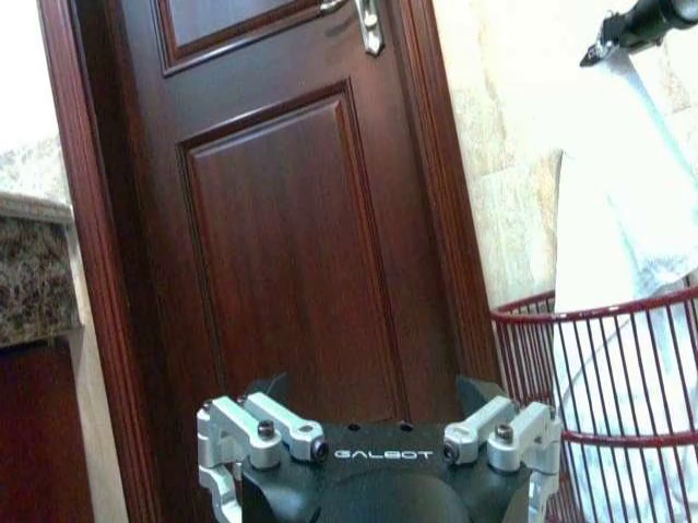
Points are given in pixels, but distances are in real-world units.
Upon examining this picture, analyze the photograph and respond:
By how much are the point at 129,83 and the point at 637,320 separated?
43.31 inches

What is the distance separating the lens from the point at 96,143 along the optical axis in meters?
0.784

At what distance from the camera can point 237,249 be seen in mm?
866

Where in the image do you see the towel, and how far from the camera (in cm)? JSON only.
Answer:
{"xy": [639, 209], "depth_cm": 53.3}

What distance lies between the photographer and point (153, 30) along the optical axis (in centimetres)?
88.8

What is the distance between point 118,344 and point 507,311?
0.807m

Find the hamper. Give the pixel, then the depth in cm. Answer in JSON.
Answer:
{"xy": [525, 372], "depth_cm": 68.3}

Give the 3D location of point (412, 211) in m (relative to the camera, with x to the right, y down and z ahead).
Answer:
(0.146, -0.087, 0.824)

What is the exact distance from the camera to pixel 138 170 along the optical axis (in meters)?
0.880

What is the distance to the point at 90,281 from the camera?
2.508ft

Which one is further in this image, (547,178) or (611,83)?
(547,178)

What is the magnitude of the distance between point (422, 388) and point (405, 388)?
3.8 centimetres

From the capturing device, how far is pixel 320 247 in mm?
850

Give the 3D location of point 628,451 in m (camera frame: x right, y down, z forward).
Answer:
(0.397, 0.202, 0.495)

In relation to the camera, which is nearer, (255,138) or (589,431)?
(589,431)

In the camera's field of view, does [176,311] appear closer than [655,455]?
No

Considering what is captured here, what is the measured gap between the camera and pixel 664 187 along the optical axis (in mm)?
520

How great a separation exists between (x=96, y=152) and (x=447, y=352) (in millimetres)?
841

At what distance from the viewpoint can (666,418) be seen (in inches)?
18.81
